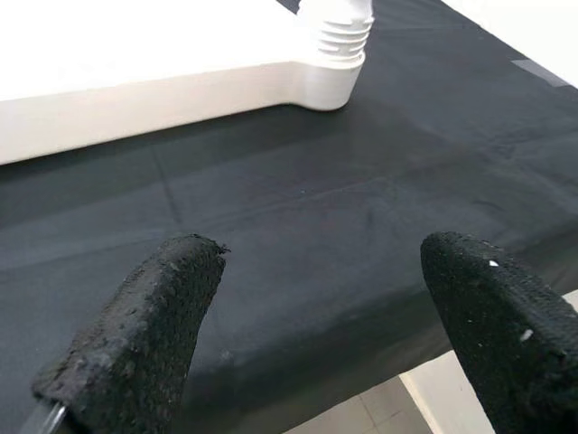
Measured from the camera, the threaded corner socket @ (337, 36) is 25.4 centimetres away.
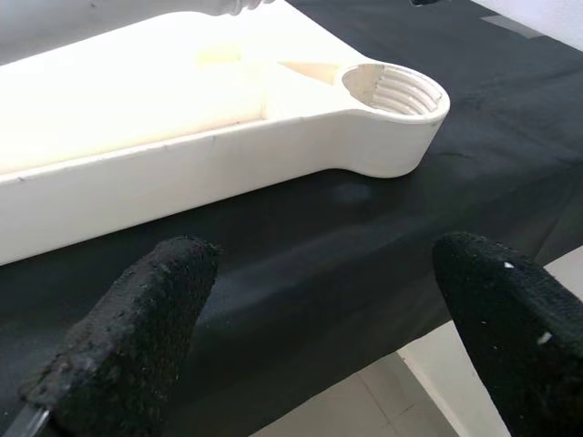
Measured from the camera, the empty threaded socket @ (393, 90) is 20.1 centimetres away.
